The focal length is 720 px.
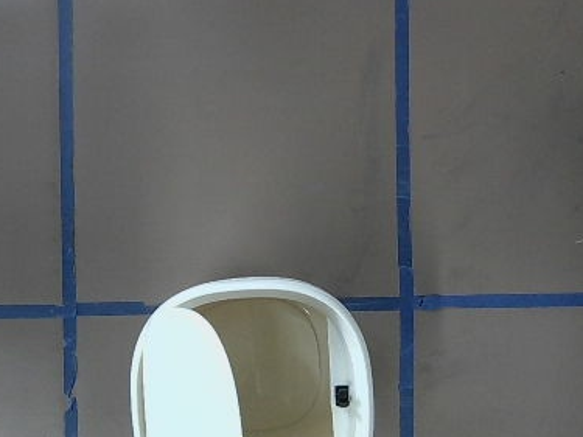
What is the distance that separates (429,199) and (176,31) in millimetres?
217

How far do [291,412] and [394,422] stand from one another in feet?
0.25

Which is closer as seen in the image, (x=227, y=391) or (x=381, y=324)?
(x=227, y=391)

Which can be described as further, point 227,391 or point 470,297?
point 470,297

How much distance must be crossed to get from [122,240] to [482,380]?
0.28 meters

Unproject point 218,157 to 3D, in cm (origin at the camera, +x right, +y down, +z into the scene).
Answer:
(-5.2, -4.3, 51.7)

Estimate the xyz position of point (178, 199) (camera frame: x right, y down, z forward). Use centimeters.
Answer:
(-8.2, -1.3, 51.5)

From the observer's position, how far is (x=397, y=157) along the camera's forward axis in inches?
20.56

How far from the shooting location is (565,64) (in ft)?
1.73

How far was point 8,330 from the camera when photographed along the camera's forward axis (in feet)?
1.66

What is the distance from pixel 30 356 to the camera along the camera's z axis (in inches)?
19.97

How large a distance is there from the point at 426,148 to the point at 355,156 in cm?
5.1

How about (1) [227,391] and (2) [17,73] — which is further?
(2) [17,73]

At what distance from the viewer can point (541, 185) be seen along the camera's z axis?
526 millimetres

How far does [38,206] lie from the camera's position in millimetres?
510

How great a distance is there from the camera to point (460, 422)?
0.52 metres

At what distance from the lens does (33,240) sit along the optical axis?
1.671ft

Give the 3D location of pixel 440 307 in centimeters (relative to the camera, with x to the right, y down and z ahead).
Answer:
(10.8, 6.4, 52.0)

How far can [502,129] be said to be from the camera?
1.725 ft

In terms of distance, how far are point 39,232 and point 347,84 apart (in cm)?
24.5

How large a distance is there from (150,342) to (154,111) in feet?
0.63
